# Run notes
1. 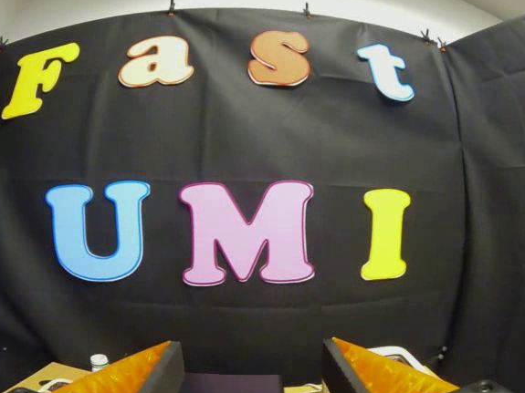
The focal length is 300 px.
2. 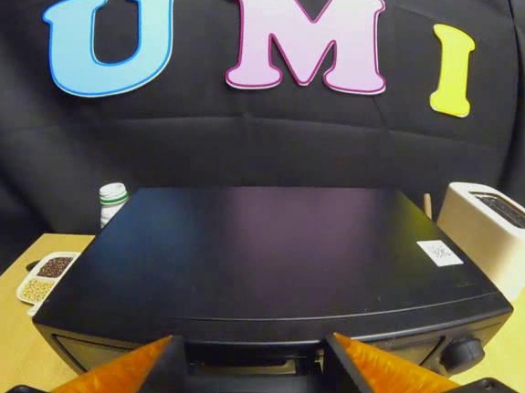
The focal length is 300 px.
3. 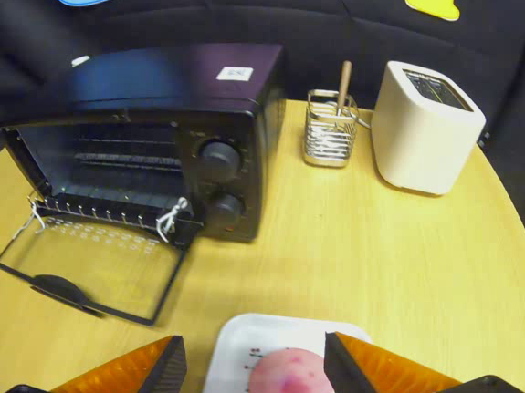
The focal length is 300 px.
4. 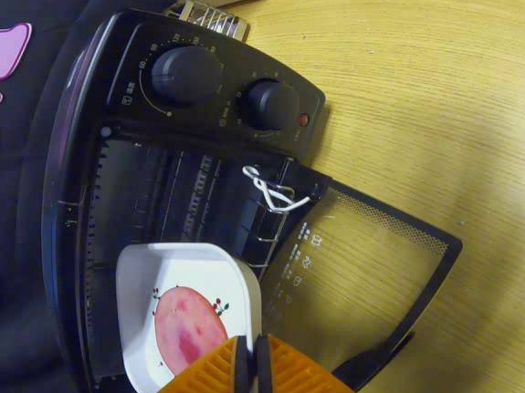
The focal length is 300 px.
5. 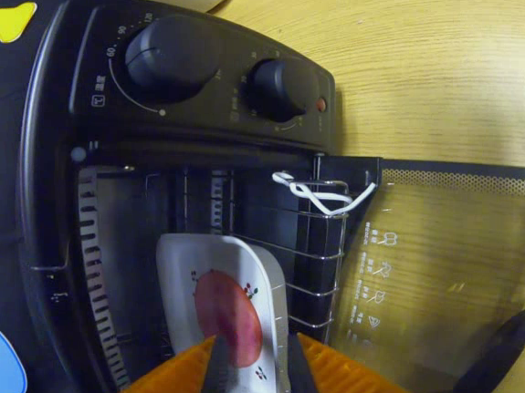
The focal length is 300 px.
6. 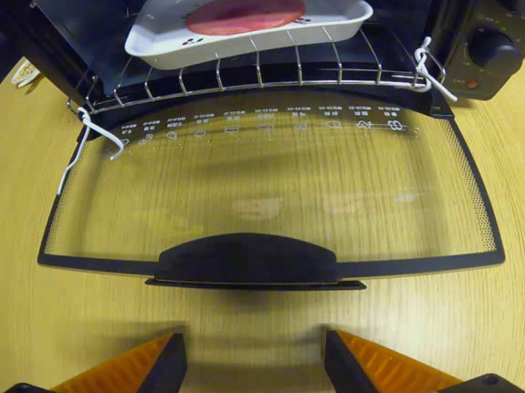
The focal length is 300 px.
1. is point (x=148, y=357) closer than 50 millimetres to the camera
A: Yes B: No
B: No
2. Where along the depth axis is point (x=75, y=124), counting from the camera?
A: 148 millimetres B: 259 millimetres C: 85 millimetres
B: 259 millimetres
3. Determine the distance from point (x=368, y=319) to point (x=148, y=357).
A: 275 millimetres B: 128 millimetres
B: 128 millimetres
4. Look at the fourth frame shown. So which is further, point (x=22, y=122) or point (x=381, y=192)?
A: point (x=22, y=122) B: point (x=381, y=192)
A: point (x=22, y=122)
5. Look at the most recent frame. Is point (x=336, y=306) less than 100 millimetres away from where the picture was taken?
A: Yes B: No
B: No
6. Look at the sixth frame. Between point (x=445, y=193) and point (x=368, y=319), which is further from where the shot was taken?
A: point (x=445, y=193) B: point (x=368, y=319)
A: point (x=445, y=193)
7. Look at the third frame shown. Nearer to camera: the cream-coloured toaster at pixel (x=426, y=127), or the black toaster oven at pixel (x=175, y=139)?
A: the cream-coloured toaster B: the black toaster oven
B: the black toaster oven
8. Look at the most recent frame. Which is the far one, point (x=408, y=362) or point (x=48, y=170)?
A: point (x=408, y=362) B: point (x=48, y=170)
B: point (x=48, y=170)
